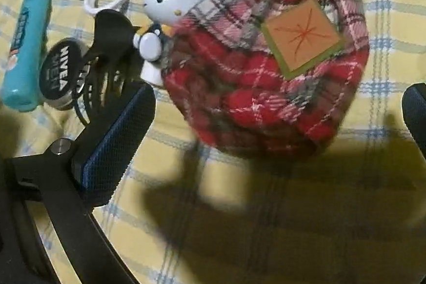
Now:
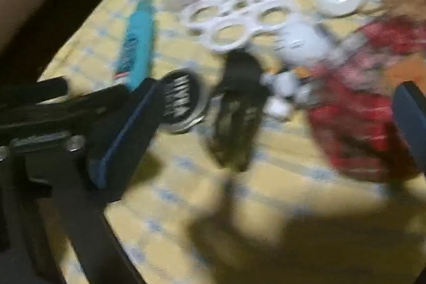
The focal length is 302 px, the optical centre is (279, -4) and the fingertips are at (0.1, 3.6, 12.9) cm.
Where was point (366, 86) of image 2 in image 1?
[243, 43]
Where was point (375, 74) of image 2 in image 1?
[254, 27]
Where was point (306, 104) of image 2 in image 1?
[167, 67]
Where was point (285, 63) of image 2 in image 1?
[153, 21]
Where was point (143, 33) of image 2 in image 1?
[36, 5]
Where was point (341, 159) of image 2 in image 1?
[205, 129]
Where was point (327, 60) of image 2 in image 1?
[196, 13]
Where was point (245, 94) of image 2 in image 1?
[110, 59]
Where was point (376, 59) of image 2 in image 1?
[257, 9]
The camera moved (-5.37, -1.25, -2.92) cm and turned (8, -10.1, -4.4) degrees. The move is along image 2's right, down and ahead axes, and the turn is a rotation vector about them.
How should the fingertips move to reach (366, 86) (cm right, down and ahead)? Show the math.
In image 1: (243, 43)
Lens distortion: too large to triangulate
Depth ≈ 18.9 cm
Right of the camera ≈ 5.8 cm
Down from the camera ≈ 6.0 cm
Offset = (right, down, depth) − fingertips = (5.8, 6.0, 18.9) − (0.1, 3.6, 12.9) = (5.7, 2.4, 6.0) cm
Between the fingers? no
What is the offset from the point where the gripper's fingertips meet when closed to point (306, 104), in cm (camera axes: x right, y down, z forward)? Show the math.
In image 1: (167, 67)
Lens distortion: too large to triangulate
Depth ≈ 18.1 cm
Right of the camera ≈ 1.7 cm
Down from the camera ≈ 6.8 cm
Offset = (right, down, depth) − fingertips = (1.7, 6.8, 18.1) − (0.1, 3.6, 12.9) = (1.6, 3.2, 5.2) cm
Between the fingers? no
